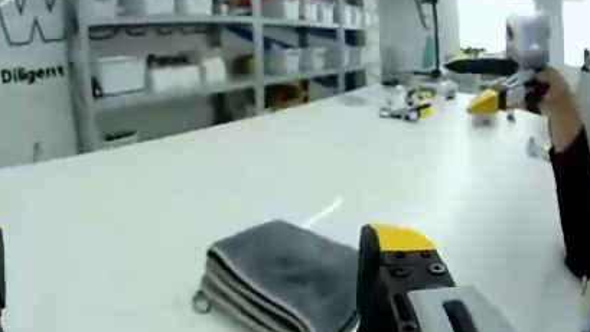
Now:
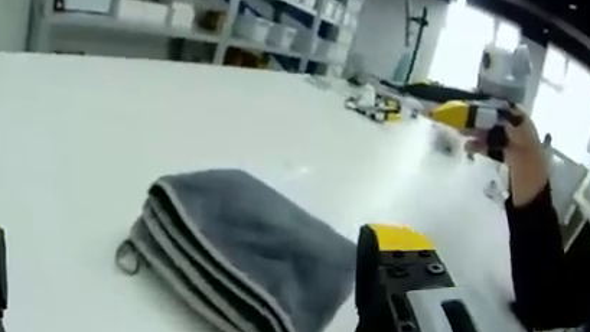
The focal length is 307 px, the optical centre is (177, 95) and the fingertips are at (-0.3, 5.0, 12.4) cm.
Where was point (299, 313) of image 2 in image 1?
[319, 317]
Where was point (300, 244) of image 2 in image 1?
[322, 267]
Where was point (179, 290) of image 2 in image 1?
[239, 317]
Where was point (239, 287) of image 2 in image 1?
[275, 307]
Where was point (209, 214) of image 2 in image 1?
[251, 261]
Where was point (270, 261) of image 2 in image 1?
[296, 285]
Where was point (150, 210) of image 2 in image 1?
[210, 267]
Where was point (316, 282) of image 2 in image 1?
[334, 291]
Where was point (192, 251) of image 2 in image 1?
[242, 289]
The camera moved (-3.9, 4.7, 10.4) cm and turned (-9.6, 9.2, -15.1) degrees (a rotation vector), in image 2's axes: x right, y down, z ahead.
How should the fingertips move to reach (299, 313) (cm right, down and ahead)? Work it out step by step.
Match in image 1: (319, 317)
Lens distortion: large, but it mostly cancels out here
Without the rotation = (319, 317) rotated by (9.6, -9.2, 15.1) degrees = (206, 258)
Disparity in x = 206 − 299 = -93 px
Pixels from centre = 206 − 177 = 29 px
Depth = (focal length × move right − pixels from centre × move ahead) ÷ disparity = (307 × (-3.9) − 29 × 10.4) ÷ (-93) = (-1197.3 − 301.6) ÷ (-93) = -1498.9 ÷ (-93) = 16.1 cm
Right of the camera ≈ 8.5 cm
Down from the camera ≈ 15.2 cm
Offset = (right, down, depth) − fingertips = (8.5, 15.2, 16.1) − (-0.3, 5.0, 12.4) = (8.8, 10.2, 3.7) cm
Between the fingers? no
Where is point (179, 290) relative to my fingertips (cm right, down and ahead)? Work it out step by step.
Match in image 1: (239, 317)
Lens distortion: too large to triangulate
Depth by eye ≈ 19.8 cm
Right of the camera ≈ 0.2 cm
Down from the camera ≈ 14.8 cm
Offset = (right, down, depth) − fingertips = (0.2, 14.8, 19.8) − (-0.3, 5.0, 12.4) = (0.5, 9.8, 7.4) cm
Between the fingers? no
